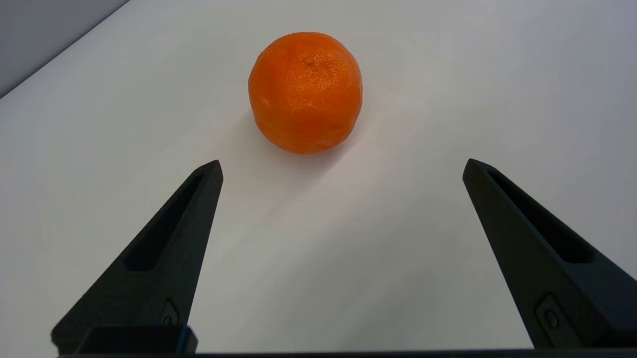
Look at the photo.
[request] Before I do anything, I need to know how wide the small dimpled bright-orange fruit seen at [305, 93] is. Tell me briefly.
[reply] Looks like 2.7 in.
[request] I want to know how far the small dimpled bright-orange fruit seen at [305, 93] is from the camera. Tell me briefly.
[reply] Roughly 7.0 in.
